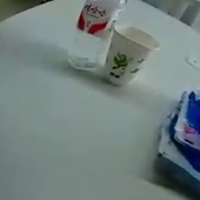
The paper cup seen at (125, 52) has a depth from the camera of 279 mm.
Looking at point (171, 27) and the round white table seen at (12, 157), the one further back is point (171, 27).
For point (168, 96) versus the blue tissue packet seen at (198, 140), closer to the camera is the blue tissue packet seen at (198, 140).
